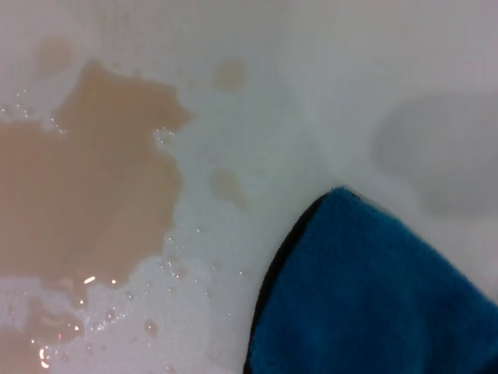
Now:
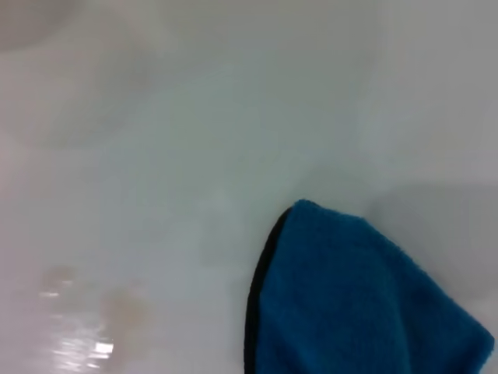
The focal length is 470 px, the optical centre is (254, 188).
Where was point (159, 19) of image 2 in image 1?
out of view
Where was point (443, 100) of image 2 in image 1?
out of view
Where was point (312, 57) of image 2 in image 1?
out of view
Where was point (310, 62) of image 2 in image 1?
out of view
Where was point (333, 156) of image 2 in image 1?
out of view
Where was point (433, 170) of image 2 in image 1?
out of view
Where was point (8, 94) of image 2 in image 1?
out of view
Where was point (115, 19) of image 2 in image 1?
out of view
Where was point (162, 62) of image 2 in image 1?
out of view
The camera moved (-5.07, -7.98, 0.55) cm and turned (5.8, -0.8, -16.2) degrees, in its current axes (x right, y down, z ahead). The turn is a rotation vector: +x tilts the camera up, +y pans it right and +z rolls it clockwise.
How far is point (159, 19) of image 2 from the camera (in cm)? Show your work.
Match in image 1: out of view, so can't triangulate
Depth by eye ≈ 20.2 cm
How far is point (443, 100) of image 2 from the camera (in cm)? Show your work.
Match in image 1: out of view, so can't triangulate
Depth by eye ≈ 21.6 cm
